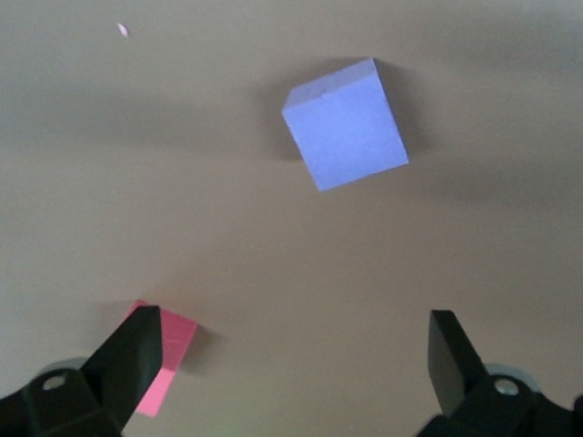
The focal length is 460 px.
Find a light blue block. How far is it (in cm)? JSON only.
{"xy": [337, 114], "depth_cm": 27.7}
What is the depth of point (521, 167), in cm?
34.5
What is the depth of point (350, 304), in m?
0.404
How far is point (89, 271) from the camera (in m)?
0.407
